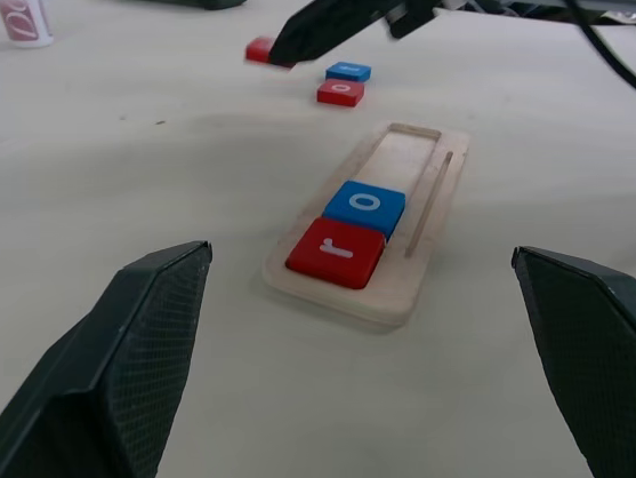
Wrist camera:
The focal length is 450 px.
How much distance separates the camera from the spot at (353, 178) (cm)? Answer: 25.7 centimetres
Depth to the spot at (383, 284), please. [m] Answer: 0.182 metres
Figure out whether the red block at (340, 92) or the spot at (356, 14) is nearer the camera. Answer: The spot at (356, 14)
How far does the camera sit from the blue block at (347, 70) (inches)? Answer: 14.4 inches
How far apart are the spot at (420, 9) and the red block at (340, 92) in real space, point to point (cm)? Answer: 11.6 centimetres
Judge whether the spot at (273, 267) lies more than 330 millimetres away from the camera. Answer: No
